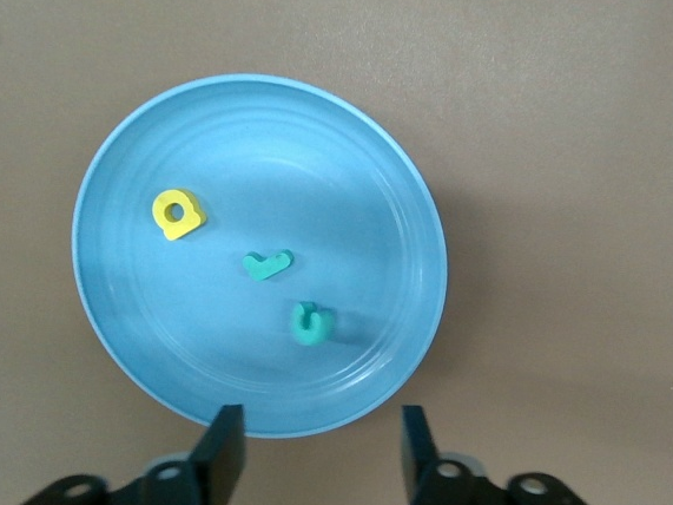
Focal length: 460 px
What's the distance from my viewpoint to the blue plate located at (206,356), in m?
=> Roughly 0.28 metres.
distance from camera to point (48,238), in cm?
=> 28 centimetres from the camera.
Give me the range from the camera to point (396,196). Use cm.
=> 24 centimetres from the camera.
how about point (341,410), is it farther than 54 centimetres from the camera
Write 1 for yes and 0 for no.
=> 0
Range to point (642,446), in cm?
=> Maybe 28 centimetres.
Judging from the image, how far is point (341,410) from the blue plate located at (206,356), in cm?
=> 9 centimetres
